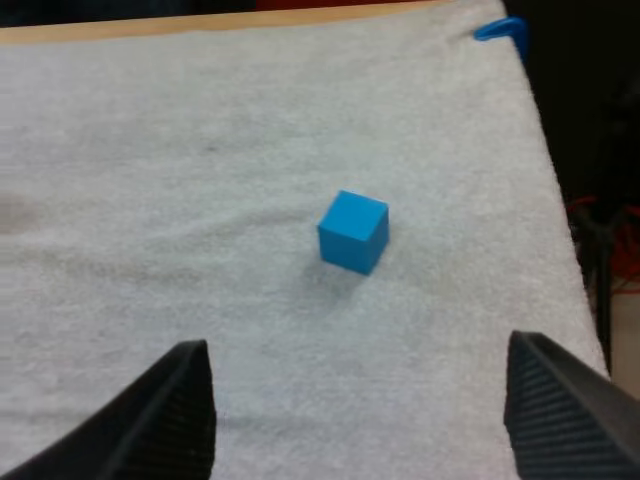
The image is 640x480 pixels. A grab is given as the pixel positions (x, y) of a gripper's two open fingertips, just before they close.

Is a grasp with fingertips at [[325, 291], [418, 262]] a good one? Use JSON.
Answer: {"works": false, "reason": "slips"}

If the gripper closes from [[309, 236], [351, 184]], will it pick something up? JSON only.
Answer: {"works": false, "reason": "slips"}

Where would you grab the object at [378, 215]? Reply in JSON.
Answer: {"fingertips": [[298, 253], [412, 237]]}

